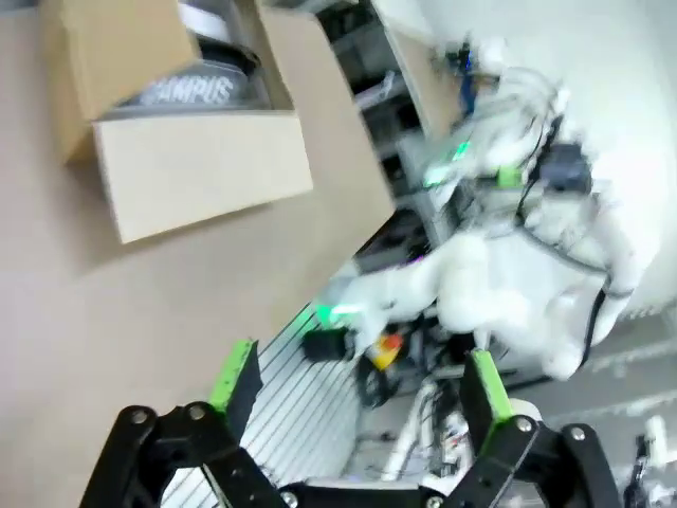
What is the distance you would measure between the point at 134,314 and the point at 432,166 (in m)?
1.695

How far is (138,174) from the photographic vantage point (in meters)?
0.337

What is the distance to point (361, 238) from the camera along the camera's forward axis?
888 millimetres

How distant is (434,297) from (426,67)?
153.8 centimetres

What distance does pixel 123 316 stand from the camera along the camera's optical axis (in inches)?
15.48

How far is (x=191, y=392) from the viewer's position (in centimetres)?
45.0

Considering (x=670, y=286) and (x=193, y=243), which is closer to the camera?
(x=193, y=243)

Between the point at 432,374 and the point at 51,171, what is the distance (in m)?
1.111

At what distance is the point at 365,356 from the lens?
3.431ft

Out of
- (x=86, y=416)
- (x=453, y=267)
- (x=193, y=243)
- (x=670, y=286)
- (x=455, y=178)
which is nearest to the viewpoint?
(x=86, y=416)

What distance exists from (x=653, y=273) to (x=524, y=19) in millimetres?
2635

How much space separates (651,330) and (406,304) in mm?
3385

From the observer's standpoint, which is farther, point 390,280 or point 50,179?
point 390,280

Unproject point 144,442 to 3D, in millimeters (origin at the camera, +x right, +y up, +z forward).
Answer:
(-50, -47, 82)

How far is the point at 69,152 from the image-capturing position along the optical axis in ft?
1.106

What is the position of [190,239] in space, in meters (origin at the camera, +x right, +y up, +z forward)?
(-0.203, 0.028, 0.499)

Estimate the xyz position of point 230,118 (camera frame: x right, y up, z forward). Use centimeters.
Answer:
(-13.8, 18.0, 45.1)

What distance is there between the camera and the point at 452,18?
276.0 cm

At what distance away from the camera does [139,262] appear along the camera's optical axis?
42.6cm

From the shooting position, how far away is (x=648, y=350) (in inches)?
99.82

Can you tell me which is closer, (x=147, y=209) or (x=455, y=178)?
(x=147, y=209)

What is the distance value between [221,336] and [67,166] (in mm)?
304

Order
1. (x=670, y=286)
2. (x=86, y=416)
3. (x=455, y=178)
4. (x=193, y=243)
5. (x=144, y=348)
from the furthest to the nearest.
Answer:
(x=670, y=286)
(x=455, y=178)
(x=193, y=243)
(x=144, y=348)
(x=86, y=416)
